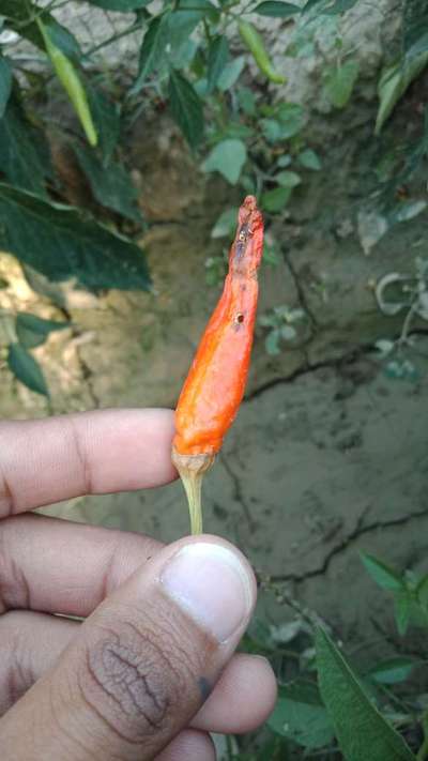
Can you estimate how wide the red chili pepper actually is?
around 8 mm
Determine the length of the red chili pepper.
around 51 mm
How far from the camera would you say the red chili pepper is?
around 153 mm
